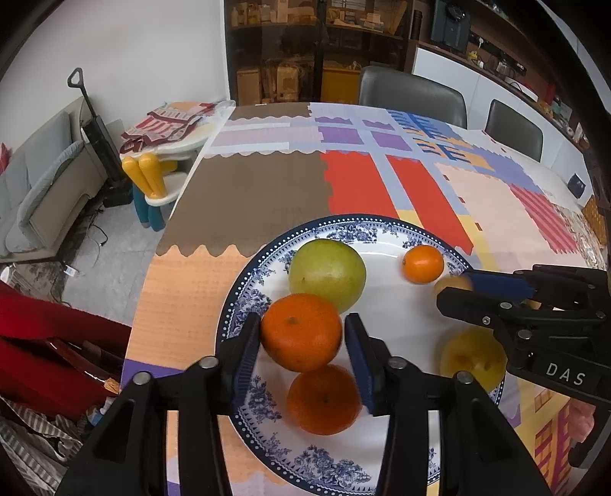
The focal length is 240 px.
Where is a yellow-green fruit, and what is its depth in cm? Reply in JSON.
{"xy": [327, 269], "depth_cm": 13.1}
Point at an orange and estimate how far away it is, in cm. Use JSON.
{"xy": [302, 324], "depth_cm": 9.7}
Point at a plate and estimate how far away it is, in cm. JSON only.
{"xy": [397, 310], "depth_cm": 16.1}
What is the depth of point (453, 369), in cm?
10.6
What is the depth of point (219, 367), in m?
0.073
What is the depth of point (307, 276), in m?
0.132
